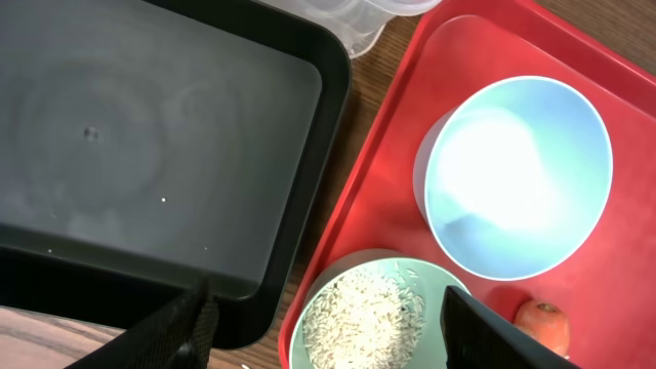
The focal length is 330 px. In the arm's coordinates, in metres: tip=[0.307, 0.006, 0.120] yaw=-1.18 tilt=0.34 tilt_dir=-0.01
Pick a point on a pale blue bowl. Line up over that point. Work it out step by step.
Pale blue bowl: at (520, 165)
Spot straight below the gripper: (304, 221)
Offset right in the image ≈ 0.158 m
Offset up in the image ≈ 0.029 m
Image right, in the arm's axes = (cos(yaw), sin(yaw)) = (cos(-1.18), sin(-1.18)) = (0.381, -0.925)
Image up, in the arm's axes = (-sin(yaw), cos(yaw)) = (0.925, 0.381)
Move = offset right × image right + offset up × image up = 0.158 × (0.381, -0.925) + 0.029 × (0.925, 0.381) = (0.087, -0.135) m
Goal = tip + move = (0.307, 0.006) + (0.087, -0.135) = (0.394, -0.129) m
Distance to move = √(0.087² + (-0.135)²) = 0.161 m
Already lined up (within 0.02 m)? 0.161 ≥ 0.02, so no
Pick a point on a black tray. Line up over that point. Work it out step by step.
Black tray: at (174, 96)
Spot straight below the gripper: (304, 221)
Offset right in the image ≈ -0.077 m
Offset up in the image ≈ 0.071 m
Image right, in the arm's axes = (cos(yaw), sin(yaw)) = (cos(-1.18), sin(-1.18)) = (0.381, -0.925)
Image up, in the arm's axes = (-sin(yaw), cos(yaw)) = (0.925, 0.381)
Move = offset right × image right + offset up × image up = -0.077 × (0.381, -0.925) + 0.071 × (0.925, 0.381) = (0.036, 0.098) m
Goal = tip + move = (0.307, 0.006) + (0.036, 0.098) = (0.343, 0.104) m
Distance to move = √(0.036² + 0.098²) = 0.104 m
Already lined up (within 0.02 m)? 0.104 ≥ 0.02, so no
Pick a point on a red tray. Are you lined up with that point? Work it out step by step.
Red tray: at (486, 41)
Spot straight below the gripper: (304, 221)
Offset right in the image ≈ 0.124 m
Offset up in the image ≈ 0.113 m
Image right, in the arm's axes = (cos(yaw), sin(yaw)) = (cos(-1.18), sin(-1.18)) = (0.381, -0.925)
Image up, in the arm's axes = (-sin(yaw), cos(yaw)) = (0.925, 0.381)
Move = offset right × image right + offset up × image up = 0.124 × (0.381, -0.925) + 0.113 × (0.925, 0.381) = (0.152, -0.072) m
Goal = tip + move = (0.307, 0.006) + (0.152, -0.072) = (0.459, -0.066) m
Distance to move = √(0.152² + (-0.072)²) = 0.168 m
Lined up (within 0.02 m)? 0.168 ≥ 0.02, so no
